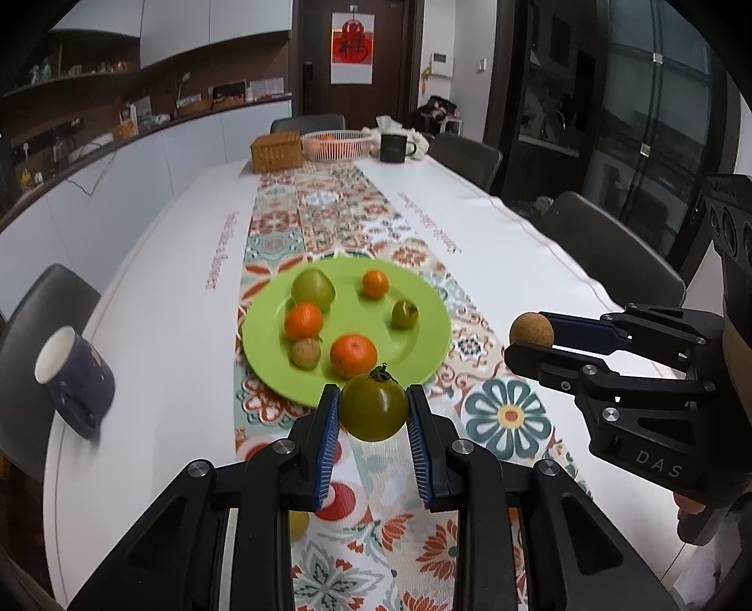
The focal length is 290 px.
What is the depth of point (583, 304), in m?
0.368
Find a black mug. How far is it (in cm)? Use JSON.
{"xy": [393, 147], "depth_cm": 79.6}
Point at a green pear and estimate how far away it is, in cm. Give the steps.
Pixel: (313, 289)
Opposite edges: (293, 280), (336, 294)
Size in the image = √((336 - 293)² + (294 - 280)²) = 45 px
True size ≈ 4.8 cm
Distance from the camera = focal length × true size / size in the image = 290 × 4.8 / 45 = 30.9 cm
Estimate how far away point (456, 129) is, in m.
1.772
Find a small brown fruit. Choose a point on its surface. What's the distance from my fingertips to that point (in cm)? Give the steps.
Where the fingertips would meet: at (372, 394), depth ≈ 13.1 cm
Small brown fruit: at (306, 351), depth ≈ 25.5 cm
Forward = object depth - fingertip depth = 25.5 - 13.1 = 12.4 cm
Right of the fingertips ≈ -6.0 cm
Down from the fingertips ≈ -0.6 cm
Straight-line distance = √(forward² + right² + down²) = √(12.4² + (-6.0)² + (-0.6)²) = 13.8 cm
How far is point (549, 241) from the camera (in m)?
0.499
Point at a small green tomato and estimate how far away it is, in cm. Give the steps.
Pixel: (404, 314)
Opposite edges: (399, 330), (409, 300)
Size in the image = √((409 - 399)² + (330 - 300)²) = 32 px
True size ≈ 3.3 cm
Distance from the camera = focal length × true size / size in the image = 290 × 3.3 / 32 = 29.9 cm
